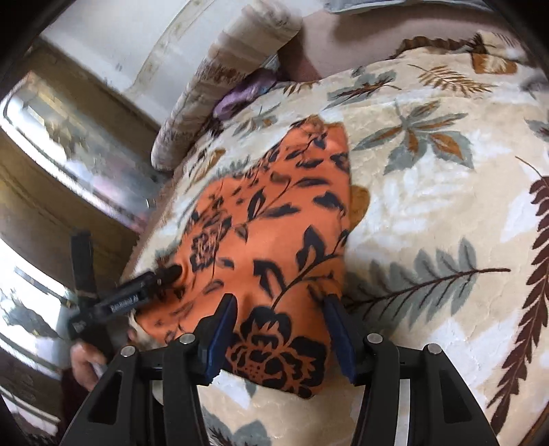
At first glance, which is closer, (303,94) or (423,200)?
(423,200)

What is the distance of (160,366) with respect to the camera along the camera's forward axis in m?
0.062

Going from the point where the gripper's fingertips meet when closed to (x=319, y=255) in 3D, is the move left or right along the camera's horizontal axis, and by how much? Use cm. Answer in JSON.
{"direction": "right", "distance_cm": 2.7}

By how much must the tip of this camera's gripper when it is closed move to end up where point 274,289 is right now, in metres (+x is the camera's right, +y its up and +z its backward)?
(-0.004, 0.005, -0.008)

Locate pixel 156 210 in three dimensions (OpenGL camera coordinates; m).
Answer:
(-0.419, 0.108, -0.637)

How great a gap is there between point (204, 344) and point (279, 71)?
0.676 m

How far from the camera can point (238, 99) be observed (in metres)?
0.479

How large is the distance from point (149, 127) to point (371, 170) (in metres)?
1.243

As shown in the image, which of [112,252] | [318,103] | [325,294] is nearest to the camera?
[325,294]

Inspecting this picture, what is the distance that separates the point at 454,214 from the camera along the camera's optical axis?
13.2cm

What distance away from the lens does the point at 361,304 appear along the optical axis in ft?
0.490

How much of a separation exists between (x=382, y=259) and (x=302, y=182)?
0.316ft

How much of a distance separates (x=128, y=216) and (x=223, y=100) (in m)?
0.762

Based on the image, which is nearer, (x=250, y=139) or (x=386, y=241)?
(x=386, y=241)

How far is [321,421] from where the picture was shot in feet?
0.363

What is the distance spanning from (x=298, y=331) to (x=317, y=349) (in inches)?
0.64

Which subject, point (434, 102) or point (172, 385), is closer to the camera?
point (172, 385)

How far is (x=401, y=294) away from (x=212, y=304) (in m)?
0.148

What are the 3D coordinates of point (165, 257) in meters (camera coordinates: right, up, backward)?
(-0.234, -0.032, -0.392)

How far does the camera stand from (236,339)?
130mm

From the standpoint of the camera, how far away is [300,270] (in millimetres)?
137

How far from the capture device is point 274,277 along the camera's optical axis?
14.3cm

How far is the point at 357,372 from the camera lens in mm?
62

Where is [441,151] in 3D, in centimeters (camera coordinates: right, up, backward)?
(17.6, 9.9, -16.2)

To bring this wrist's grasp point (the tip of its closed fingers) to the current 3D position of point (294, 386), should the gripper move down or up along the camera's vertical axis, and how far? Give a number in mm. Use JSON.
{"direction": "down", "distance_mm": 48}

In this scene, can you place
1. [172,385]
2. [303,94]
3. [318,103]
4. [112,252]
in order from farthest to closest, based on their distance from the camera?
[112,252] → [303,94] → [318,103] → [172,385]

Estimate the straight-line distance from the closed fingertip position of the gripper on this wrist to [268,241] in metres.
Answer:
0.051
